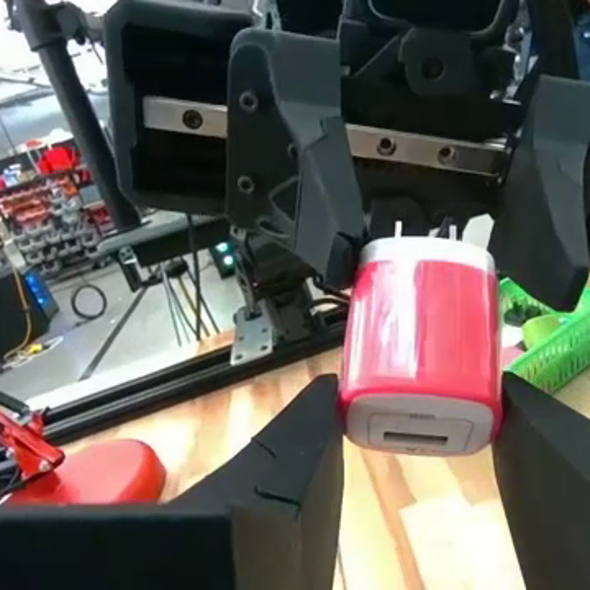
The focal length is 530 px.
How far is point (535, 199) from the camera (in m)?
0.14
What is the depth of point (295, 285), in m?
0.61
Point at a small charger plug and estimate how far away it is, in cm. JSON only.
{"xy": [417, 354], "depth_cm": 8.9}
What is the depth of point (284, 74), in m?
0.14
